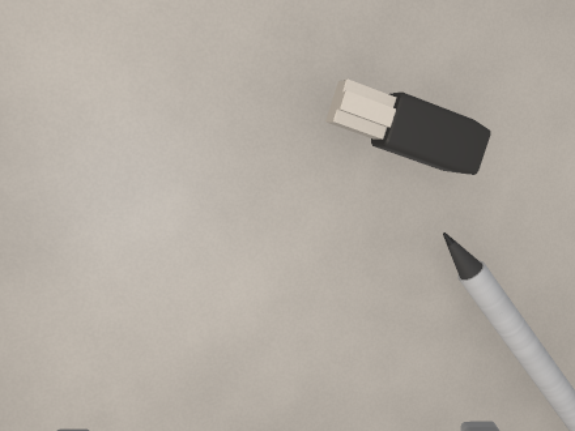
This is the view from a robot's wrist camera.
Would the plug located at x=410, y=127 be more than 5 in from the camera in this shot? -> yes
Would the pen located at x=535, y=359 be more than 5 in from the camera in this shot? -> yes
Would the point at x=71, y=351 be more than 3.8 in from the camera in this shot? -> yes
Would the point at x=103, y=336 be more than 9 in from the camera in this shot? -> no
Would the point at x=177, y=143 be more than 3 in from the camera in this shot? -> yes
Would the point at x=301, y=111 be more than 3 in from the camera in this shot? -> yes
